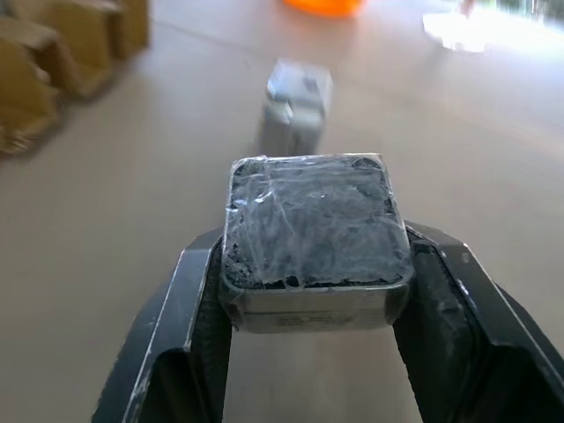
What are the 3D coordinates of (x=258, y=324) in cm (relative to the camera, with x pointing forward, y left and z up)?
(7.8, 0.4, -2.6)

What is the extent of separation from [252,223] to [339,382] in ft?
0.15

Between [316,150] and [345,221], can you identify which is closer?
[345,221]

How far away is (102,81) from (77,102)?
0.076 ft

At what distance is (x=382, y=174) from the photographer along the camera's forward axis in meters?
0.09

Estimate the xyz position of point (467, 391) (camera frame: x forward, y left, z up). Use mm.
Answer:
(61, -33, -32)

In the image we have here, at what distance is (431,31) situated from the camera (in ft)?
1.17

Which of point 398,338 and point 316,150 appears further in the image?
point 316,150

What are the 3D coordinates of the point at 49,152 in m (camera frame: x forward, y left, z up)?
(0.143, 0.094, 0.023)

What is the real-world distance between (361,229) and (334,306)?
0.02 meters

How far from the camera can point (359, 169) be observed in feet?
0.30

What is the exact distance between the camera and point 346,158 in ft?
0.31

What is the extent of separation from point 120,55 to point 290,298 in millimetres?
187

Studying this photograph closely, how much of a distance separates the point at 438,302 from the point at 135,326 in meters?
0.06

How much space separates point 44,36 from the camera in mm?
140

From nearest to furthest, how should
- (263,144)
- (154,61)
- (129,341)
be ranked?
(129,341), (263,144), (154,61)

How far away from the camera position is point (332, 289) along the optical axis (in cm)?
7.0

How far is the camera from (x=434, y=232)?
0.08m

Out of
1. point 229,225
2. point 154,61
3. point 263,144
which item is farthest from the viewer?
point 154,61

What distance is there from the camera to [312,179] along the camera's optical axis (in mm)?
88

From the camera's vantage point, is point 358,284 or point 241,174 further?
point 241,174

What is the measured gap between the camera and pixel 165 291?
6.6cm

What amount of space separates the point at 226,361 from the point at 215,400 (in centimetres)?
1.0
